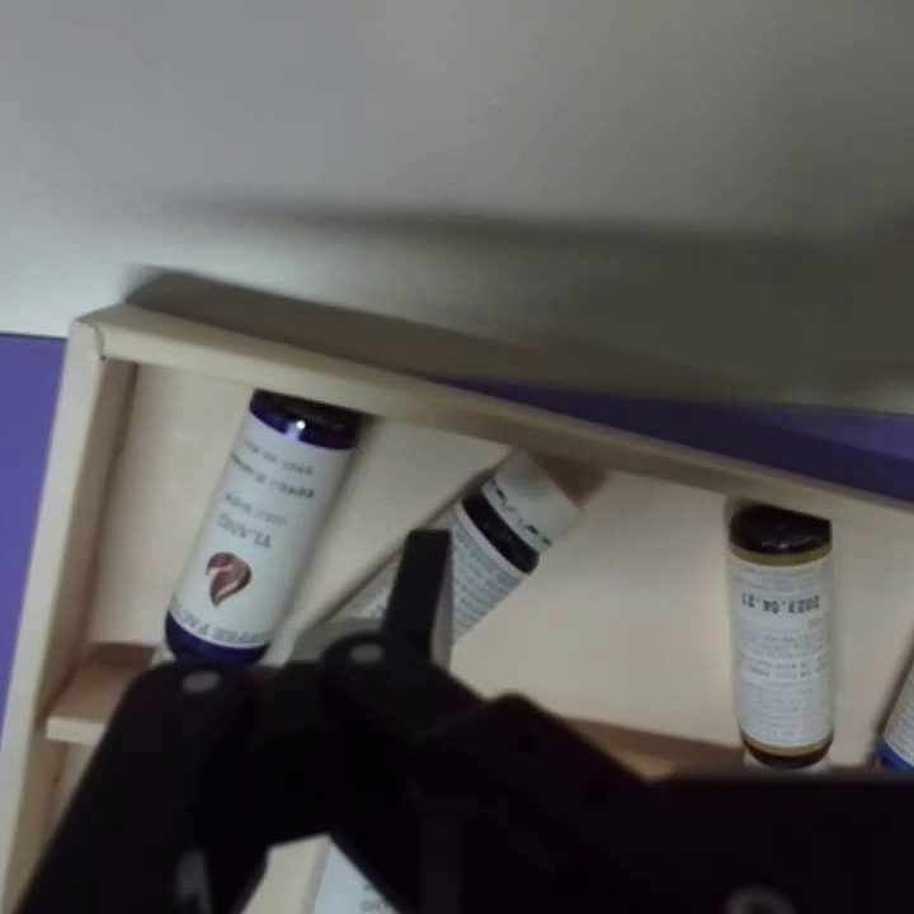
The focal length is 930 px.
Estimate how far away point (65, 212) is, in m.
0.20
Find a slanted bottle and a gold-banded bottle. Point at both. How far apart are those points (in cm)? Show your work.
Slanted bottle: pixel (488, 571), depth: about 20.7 cm
Gold-banded bottle: pixel (782, 648), depth: about 22.5 cm
Difference across the image: about 7.3 cm
Depth difference = 22.5 - 20.7 = 1.8 cm
Distance = sqrt(difference across the image^2 + depth difference^2) = sqrt(7.3^2 + 1.8^2) = 7.5 cm
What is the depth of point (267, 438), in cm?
19.1
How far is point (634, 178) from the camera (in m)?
0.21
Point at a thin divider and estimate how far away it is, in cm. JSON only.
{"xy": [92, 697], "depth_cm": 21.1}
